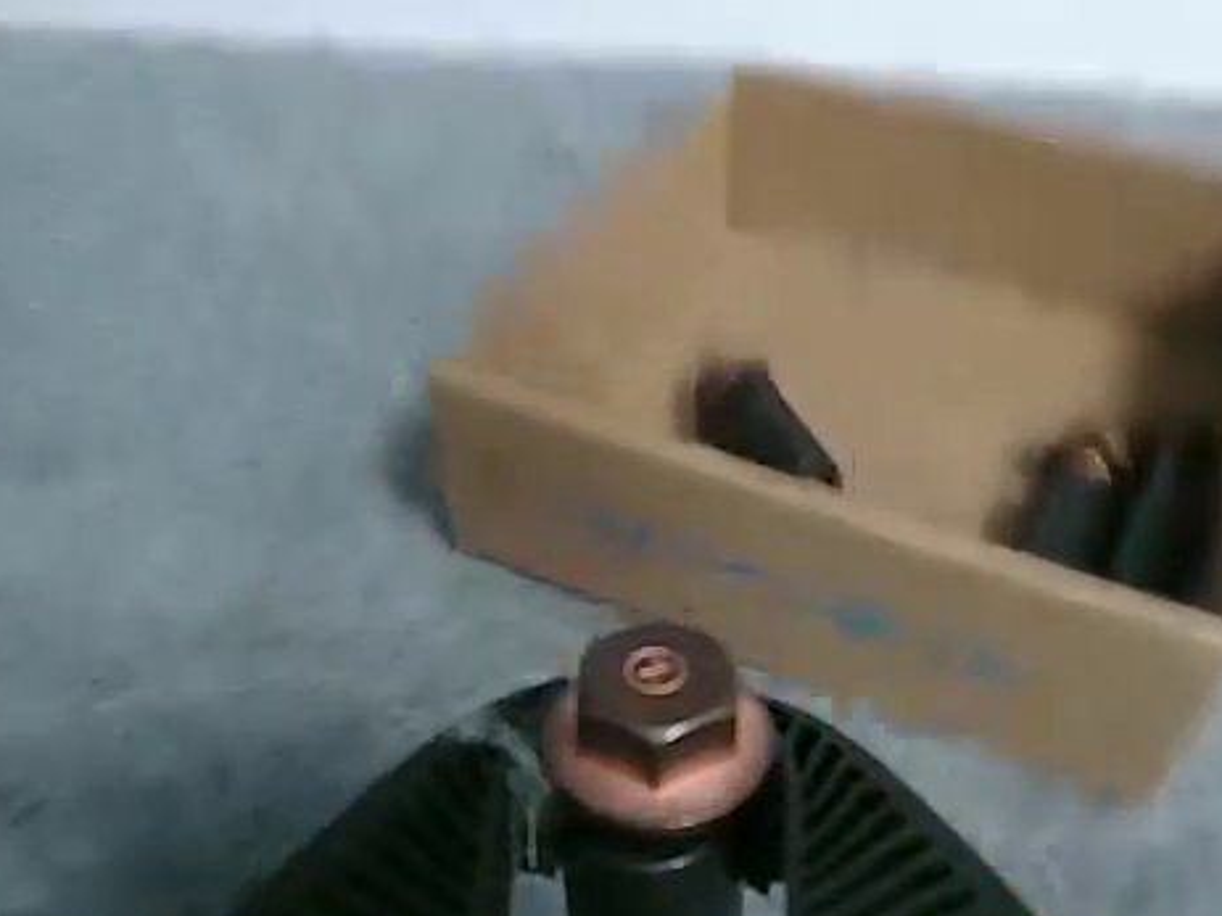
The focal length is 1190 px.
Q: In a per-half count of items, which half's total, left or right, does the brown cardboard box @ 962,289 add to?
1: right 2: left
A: 1
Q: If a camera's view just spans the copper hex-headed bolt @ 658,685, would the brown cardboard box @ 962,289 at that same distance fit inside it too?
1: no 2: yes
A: 1
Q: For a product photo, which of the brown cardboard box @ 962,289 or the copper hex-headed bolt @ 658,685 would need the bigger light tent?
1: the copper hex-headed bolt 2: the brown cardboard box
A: 2
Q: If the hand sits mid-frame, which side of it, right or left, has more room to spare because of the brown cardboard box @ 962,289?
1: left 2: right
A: 1
